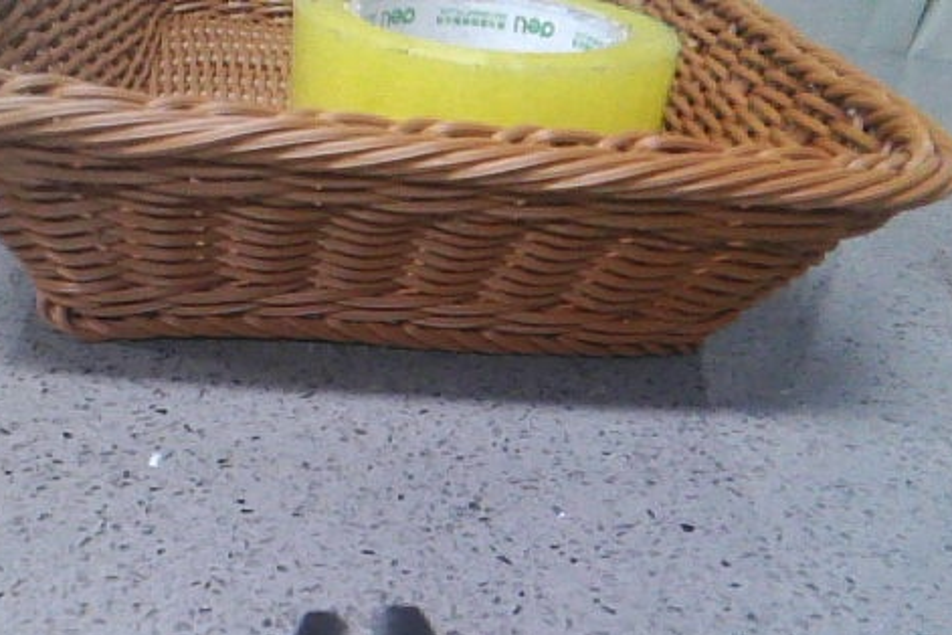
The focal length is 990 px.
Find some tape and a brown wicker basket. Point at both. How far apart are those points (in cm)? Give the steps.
Tape: pixel (482, 57), depth ≈ 25.0 cm
Brown wicker basket: pixel (401, 225), depth ≈ 21.3 cm
Gap across the image ≈ 5.4 cm
Depth gap = 25.0 - 21.3 = 3.7 cm
Straight-line distance = √(gap across the image² + depth gap²) = √(5.4² + 3.7²) = 6.5 cm
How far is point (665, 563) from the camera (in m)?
0.202
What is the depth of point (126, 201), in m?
0.205
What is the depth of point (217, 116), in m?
0.190
